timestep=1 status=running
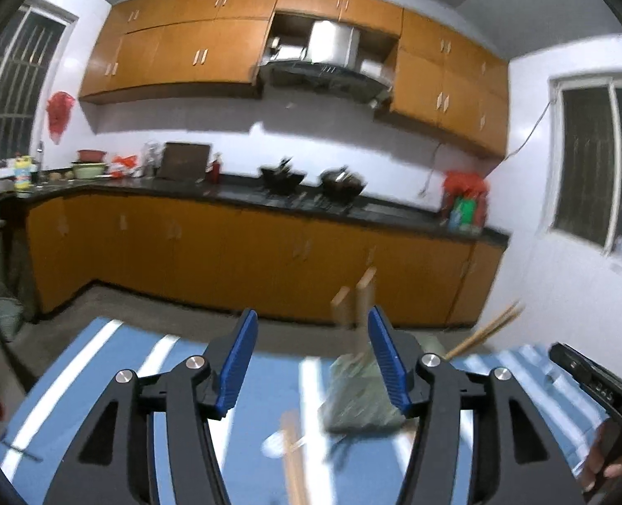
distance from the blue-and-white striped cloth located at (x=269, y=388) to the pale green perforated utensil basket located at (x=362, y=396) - 16 centimeters.
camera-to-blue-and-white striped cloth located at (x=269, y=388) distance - 36 centimeters.
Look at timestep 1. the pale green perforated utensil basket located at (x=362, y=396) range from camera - 26 centimeters.
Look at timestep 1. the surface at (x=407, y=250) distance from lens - 151 centimeters.
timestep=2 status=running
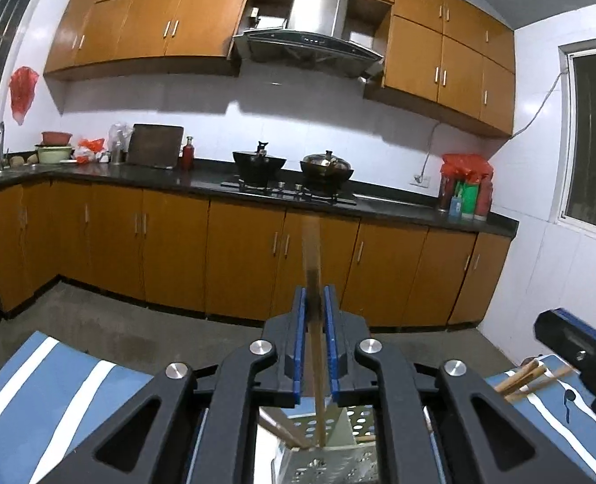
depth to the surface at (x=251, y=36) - 115 centimeters.
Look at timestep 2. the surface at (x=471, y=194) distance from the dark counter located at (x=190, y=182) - 189 centimeters.
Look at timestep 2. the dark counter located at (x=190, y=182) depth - 135 centimeters.
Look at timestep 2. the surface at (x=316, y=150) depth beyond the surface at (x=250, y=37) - 63 centimeters.
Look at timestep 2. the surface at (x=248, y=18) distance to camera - 133 centimeters.
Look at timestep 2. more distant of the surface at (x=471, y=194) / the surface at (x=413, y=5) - The surface at (x=471, y=194).
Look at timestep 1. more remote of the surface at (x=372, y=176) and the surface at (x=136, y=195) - The surface at (x=372, y=176).
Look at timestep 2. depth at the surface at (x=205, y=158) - 174 centimeters.
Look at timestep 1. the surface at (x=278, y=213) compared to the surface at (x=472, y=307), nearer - The surface at (x=278, y=213).
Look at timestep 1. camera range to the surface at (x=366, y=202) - 196 centimeters.
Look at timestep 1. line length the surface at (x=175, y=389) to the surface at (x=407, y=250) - 159 centimeters.
